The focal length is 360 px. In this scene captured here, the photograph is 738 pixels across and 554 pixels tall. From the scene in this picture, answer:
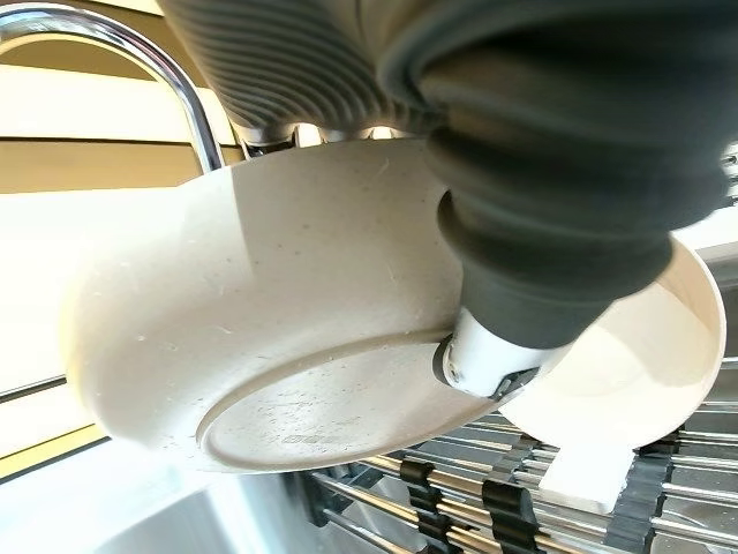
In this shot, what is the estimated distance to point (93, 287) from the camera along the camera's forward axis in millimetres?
93

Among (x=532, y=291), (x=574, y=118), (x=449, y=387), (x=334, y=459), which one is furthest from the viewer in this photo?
(x=334, y=459)

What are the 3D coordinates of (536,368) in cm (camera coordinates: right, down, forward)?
(4.3, 1.9, 9.8)

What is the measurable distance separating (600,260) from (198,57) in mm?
86

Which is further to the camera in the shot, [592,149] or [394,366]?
[394,366]

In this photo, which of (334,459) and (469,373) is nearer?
(469,373)

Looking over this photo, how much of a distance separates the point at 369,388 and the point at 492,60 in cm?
10.4

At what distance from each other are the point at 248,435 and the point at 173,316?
7.6 centimetres

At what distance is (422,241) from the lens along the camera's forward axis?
3.43 inches

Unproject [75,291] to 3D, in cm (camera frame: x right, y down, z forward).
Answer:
(-8.1, -0.2, 9.8)

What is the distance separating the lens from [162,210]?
0.278 ft

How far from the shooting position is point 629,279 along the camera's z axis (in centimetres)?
6.4

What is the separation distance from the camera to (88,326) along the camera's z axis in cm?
9.6

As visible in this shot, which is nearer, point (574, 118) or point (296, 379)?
point (574, 118)

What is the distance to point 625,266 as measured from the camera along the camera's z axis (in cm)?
6.3

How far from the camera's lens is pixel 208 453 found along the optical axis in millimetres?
135

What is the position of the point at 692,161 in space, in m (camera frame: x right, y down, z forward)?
(0.043, -0.019, 0.049)

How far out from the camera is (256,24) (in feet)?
0.197

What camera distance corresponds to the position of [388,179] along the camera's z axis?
8.2cm

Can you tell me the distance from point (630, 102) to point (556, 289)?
1.23 inches

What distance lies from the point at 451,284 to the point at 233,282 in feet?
0.176

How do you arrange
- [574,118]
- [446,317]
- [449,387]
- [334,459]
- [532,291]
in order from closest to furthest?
[574,118], [532,291], [446,317], [449,387], [334,459]

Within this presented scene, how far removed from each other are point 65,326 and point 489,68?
121mm
